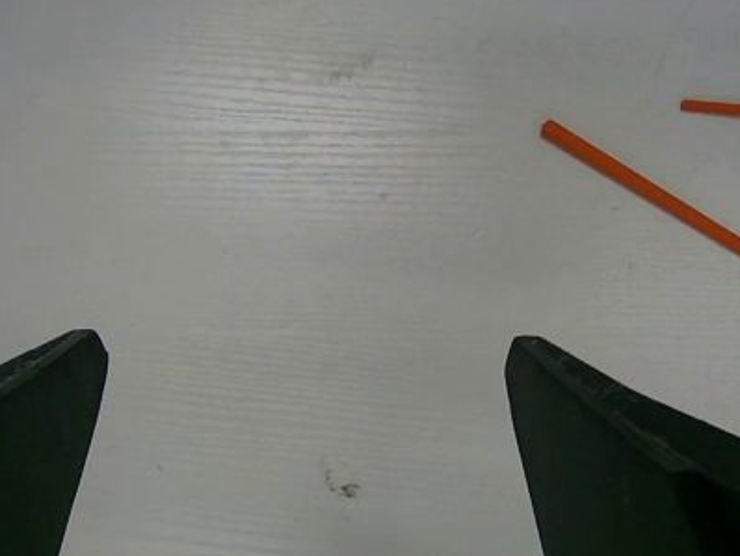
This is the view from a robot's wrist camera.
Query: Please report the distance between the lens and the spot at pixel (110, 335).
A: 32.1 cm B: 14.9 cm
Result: A
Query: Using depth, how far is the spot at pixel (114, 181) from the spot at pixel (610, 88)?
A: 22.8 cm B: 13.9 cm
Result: A
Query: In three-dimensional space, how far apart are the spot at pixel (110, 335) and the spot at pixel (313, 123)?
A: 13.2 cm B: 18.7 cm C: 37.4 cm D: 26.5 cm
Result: A
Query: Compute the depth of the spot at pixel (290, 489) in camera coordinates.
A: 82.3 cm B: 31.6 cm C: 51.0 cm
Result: B
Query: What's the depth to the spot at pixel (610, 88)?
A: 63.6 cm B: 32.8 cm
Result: B
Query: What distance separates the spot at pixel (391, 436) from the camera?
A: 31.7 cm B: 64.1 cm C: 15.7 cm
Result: A
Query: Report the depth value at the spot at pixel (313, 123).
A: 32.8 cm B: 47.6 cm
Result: A
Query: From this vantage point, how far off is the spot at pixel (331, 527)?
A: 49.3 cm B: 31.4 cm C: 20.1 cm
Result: B
